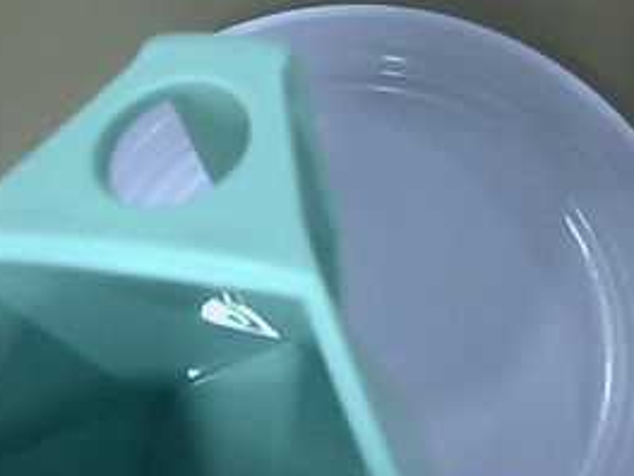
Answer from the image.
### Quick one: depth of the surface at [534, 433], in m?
0.321m

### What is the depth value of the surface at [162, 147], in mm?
316mm

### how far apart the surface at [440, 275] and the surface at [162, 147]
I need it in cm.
8.7cm

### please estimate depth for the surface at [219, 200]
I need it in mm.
184mm

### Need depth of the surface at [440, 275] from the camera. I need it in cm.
32.0cm

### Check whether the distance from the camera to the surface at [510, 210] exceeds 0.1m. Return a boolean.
true

